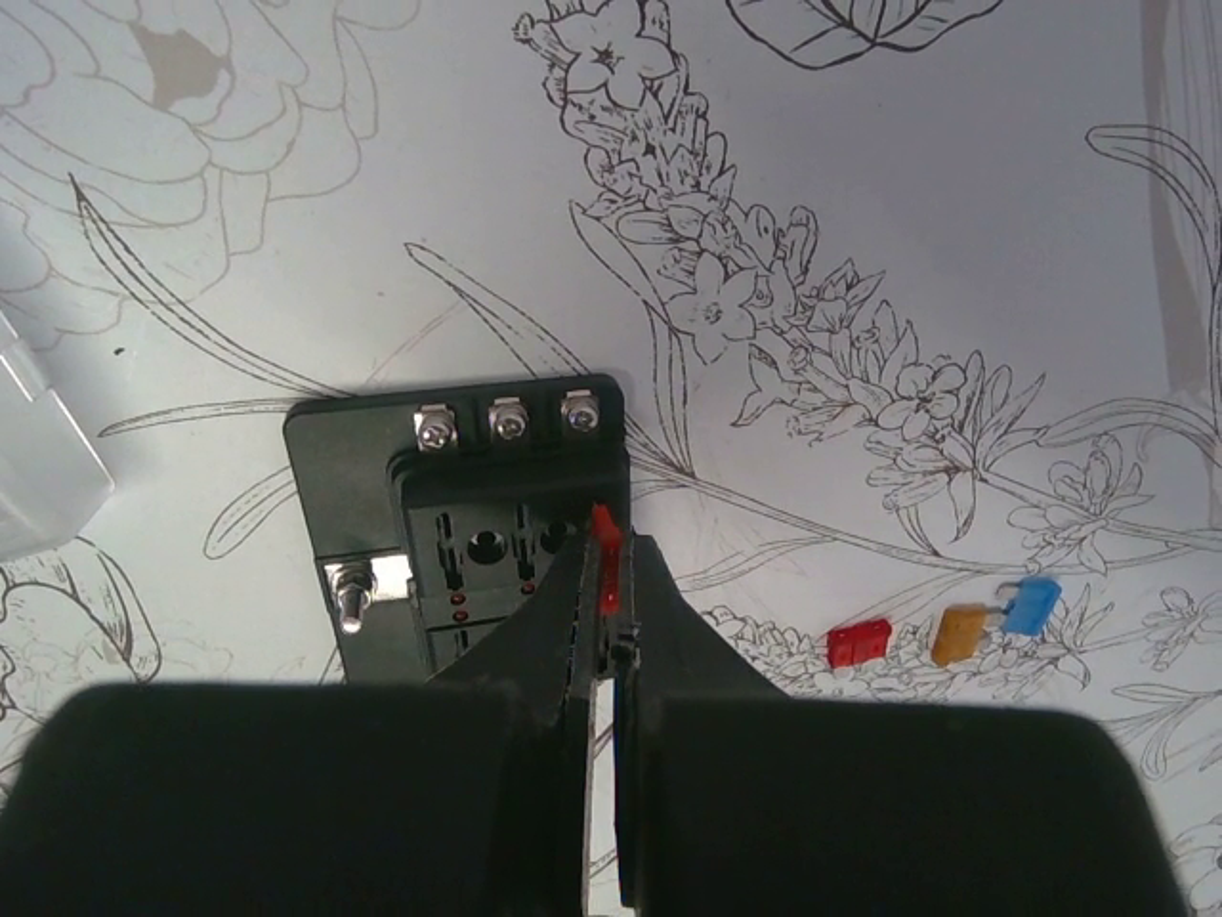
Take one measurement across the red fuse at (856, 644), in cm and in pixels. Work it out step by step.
Physical size: about 1.8 cm
Edge pixels: (830, 650), (888, 637)
Size in pixels = sqrt((888 - 830)^2 + (650 - 637)^2) = 59 px
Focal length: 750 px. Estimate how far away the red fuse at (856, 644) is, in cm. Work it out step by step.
Distance = focal length * physical size / size in pixels = 750 * 1.8 / 59 = 22.9 cm
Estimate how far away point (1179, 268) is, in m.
0.18
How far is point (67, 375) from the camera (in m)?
0.14
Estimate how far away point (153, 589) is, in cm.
16.7
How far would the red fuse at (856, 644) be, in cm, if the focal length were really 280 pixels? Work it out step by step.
Distance = focal length * physical size / size in pixels = 280 * 1.8 / 59 = 8.5 cm
